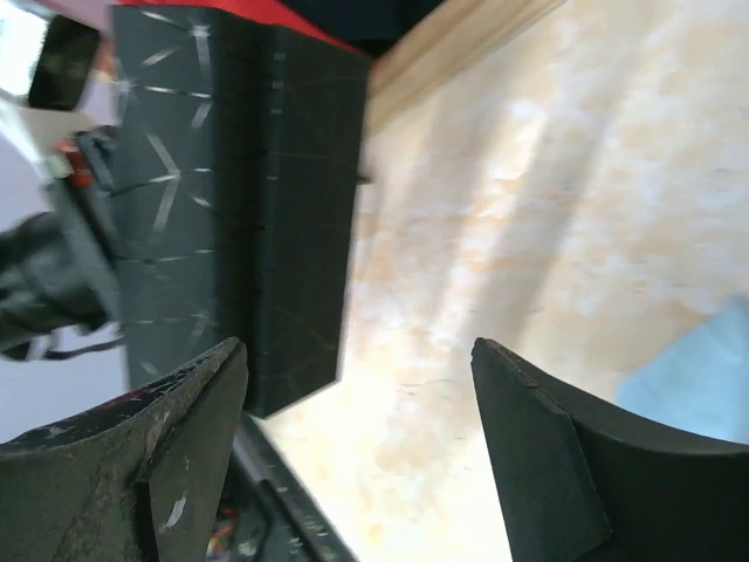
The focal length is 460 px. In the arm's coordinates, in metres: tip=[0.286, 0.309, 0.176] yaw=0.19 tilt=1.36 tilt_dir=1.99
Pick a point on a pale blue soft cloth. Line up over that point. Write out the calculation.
Pale blue soft cloth: pixel (693, 389)
Going straight down, the gripper lands at: (581, 397)
Offset right in the image ≈ 0.054 m
Offset up in the image ≈ -0.002 m
Image right, in the arm's axes = (cos(yaw), sin(yaw)) = (cos(0.19), sin(0.19)) = (0.982, 0.189)
Image up, in the arm's axes = (-sin(yaw), cos(yaw)) = (-0.189, 0.982)
Move = offset right * image right + offset up * image up = 0.054 * (0.982, 0.189) + (-0.002) * (-0.189, 0.982) = (0.053, 0.008) m
Target = tip + move = (0.286, 0.309) + (0.053, 0.008) = (0.339, 0.317) m
Length of the move = sqrt(0.053^2 + 0.008^2) = 0.054 m
Lined up to begin with (within 0.02 m)? 0.054 >= 0.02, so no
